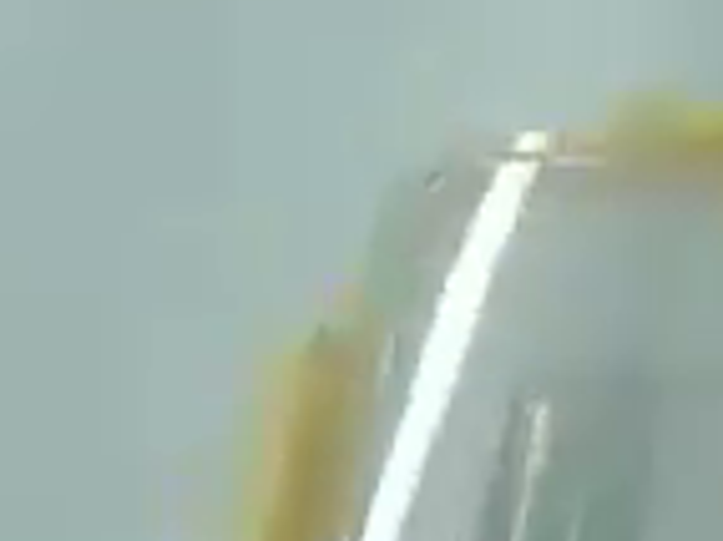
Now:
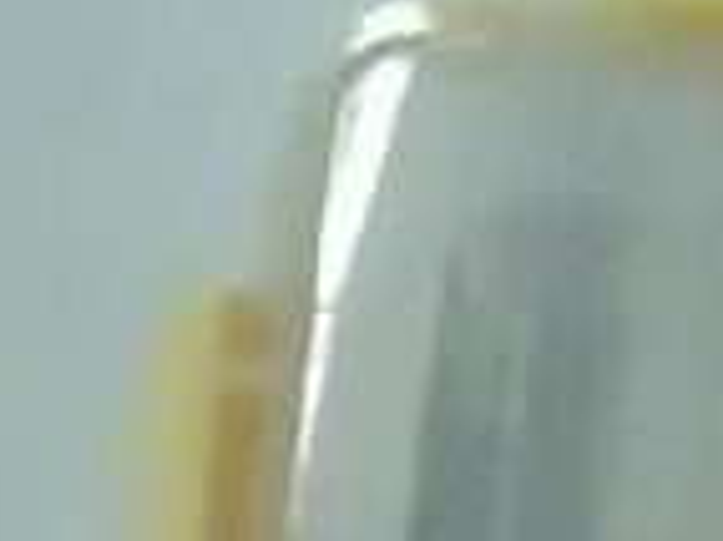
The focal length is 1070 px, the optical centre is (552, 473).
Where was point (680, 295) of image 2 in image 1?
[716, 362]
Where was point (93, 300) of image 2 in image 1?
[188, 375]
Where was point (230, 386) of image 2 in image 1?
[306, 448]
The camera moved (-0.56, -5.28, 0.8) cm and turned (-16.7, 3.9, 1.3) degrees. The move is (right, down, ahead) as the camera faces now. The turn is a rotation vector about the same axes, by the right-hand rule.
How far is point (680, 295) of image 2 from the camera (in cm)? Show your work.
Match in image 1: (716, 362)
Lens distortion: small
Corrected for the turn = (716, 362) rotated by (16.7, -3.9, -1.3) degrees = (645, 26)
Parallax in y = 26 - 295 = -269 px
Pixels from centre = 26 - 473 = -447 px
Depth = (focal length × move down - pixels from centre × move ahead) / parallax = (1070 × (-5.28) - (-447) × 0.8) / (-269) = (-5649.6 - (-357.6)) / (-269) = -5292 / (-269) = 19.7 cm
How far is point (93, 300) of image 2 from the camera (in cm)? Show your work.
Match in image 1: (188, 375)
Lens distortion: too large to triangulate
Estimated depth ≈ 21.4 cm
